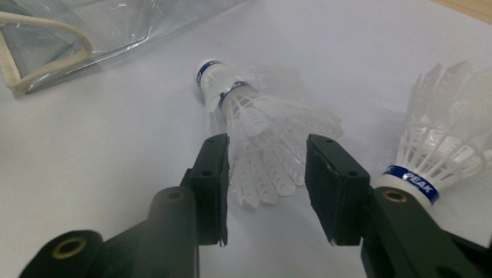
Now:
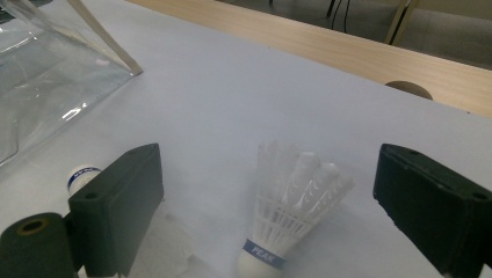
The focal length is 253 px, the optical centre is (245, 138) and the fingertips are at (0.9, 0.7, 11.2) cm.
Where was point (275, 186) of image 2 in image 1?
[451, 108]
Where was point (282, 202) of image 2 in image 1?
[452, 125]
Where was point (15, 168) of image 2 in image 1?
[136, 56]
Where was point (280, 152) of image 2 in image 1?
[471, 74]
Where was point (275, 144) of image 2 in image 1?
[463, 66]
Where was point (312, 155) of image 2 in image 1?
out of view
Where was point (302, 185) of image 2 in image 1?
out of view
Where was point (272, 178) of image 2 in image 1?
[448, 101]
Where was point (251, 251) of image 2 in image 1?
[402, 177]
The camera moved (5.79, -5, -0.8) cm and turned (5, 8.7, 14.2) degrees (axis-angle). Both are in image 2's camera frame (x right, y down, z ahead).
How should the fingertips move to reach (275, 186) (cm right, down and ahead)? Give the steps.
In image 1: (451, 108)
Lens distortion: small
With the camera's turn undone = (451, 108) rotated by (-5, -8.7, -14.2) degrees = (383, 92)
Shift in x = 383 − 275 = 108 px
Pixels from centre = 383 − 245 = 138 px
Depth = (focal length × move right − pixels from centre × move ahead) ÷ shift = (253 × 5.79 − 138 × (-0.8)) ÷ 108 = (1464.87 − (-110.4)) ÷ 108 = 1575.27 ÷ 108 = 14.6 cm
Right of the camera = (x − centre x) × depth ÷ focal length = (275 − 245) × 14.6 ÷ 253 = 1.7 cm
Down from the camera = (y − centre y) × depth ÷ focal length = (186 − 138) × 14.6 ÷ 253 = 2.8 cm
From the fingertips = (right, down, depth) − fingertips = (1.7, 2.8, 14.6) − (0.9, 0.7, 11.2) = (0.8, 2.1, 3.4) cm
Between the fingers? no
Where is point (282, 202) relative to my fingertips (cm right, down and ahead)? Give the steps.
In image 1: (452, 125)
Lens distortion: small
With the camera's turn undone = (452, 125) rotated by (-5, -8.7, -14.2) degrees = (388, 107)
Shift in x = 388 − 282 = 106 px
Pixels from centre = 388 − 245 = 143 px
Depth = (focal length × move right − pixels from centre × move ahead) ÷ shift = (253 × 5.79 − 143 × (-0.8)) ÷ 106 = (1464.87 − (-114.4)) ÷ 106 = 1579.27 ÷ 106 = 14.9 cm
Right of the camera = (x − centre x) × depth ÷ focal length = (282 − 245) × 14.9 ÷ 253 = 2.2 cm
Down from the camera = (y − centre y) × depth ÷ focal length = (202 − 138) × 14.9 ÷ 253 = 3.8 cm
From the fingertips = (right, down, depth) − fingertips = (2.2, 3.8, 14.9) − (0.9, 0.7, 11.2) = (1.3, 3.1, 3.7) cm
Between the fingers? no
